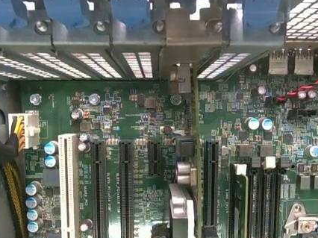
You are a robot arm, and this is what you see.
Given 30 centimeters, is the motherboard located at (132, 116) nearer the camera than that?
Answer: yes
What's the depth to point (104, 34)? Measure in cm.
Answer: 10.5
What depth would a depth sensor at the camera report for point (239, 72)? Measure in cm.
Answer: 21.4
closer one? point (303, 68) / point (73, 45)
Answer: point (73, 45)
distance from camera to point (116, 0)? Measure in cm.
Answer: 9.3
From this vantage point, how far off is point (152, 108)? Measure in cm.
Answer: 21.4
